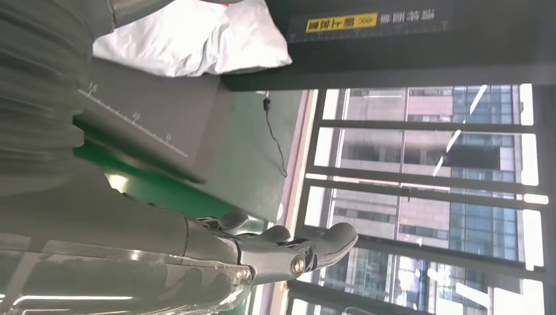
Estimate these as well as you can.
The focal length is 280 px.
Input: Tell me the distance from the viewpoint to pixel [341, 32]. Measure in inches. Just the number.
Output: 13.6
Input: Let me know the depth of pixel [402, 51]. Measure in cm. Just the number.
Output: 31.0
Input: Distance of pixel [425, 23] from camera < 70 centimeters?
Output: Yes.
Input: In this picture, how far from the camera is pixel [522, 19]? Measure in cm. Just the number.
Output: 27.4
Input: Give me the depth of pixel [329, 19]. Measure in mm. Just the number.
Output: 358
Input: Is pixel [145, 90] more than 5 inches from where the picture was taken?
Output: Yes.
